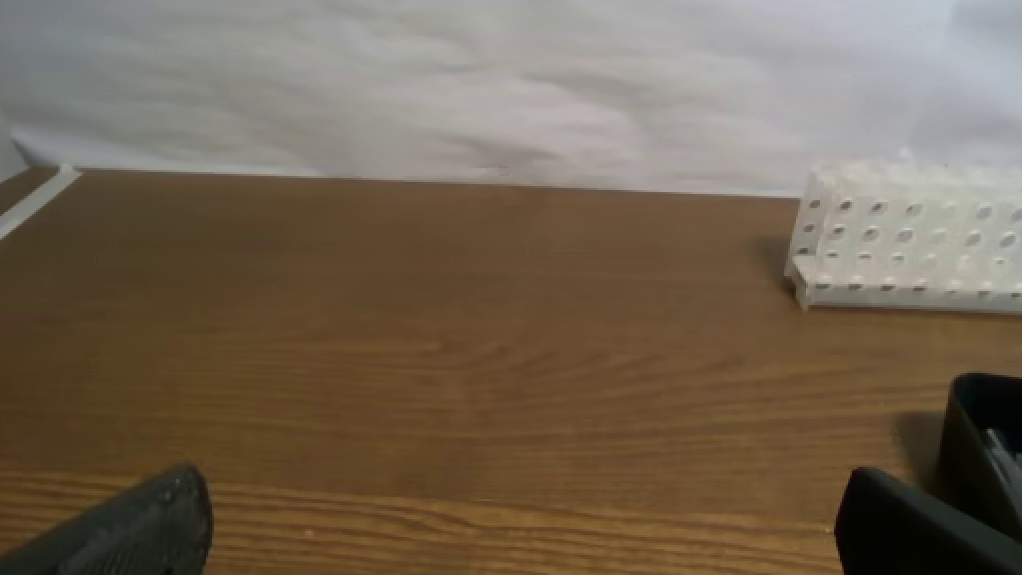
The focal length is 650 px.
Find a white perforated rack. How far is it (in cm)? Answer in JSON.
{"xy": [921, 236], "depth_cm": 43.3}
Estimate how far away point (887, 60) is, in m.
0.56
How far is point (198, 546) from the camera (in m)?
0.10
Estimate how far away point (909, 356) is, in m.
0.41
